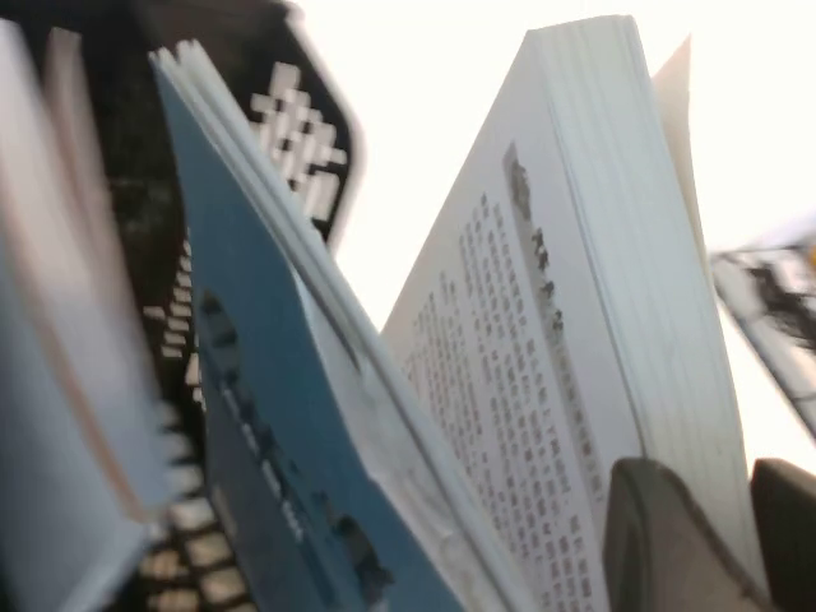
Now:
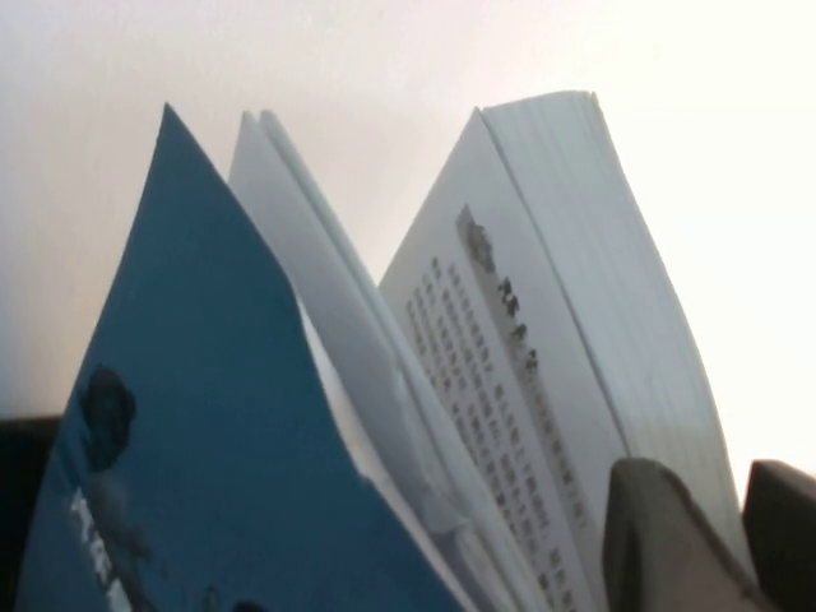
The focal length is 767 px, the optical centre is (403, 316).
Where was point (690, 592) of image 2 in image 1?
on the gripper
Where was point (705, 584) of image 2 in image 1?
on the gripper
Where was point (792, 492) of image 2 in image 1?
on the gripper
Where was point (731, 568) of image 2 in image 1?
on the gripper
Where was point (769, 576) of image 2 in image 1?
on the gripper
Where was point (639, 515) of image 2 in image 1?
on the gripper
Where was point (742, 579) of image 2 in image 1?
on the gripper
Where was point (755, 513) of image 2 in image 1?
on the gripper
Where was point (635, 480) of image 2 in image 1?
on the gripper
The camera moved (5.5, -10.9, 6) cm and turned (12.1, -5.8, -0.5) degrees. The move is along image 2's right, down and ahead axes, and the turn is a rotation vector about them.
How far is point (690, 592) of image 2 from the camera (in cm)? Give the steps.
In image 1: it moves with the camera, so can't triangulate
Depth by eye ≈ 7.5 cm
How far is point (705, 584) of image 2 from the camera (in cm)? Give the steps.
In image 1: it moves with the camera, so can't triangulate
Depth by eye ≈ 7.7 cm
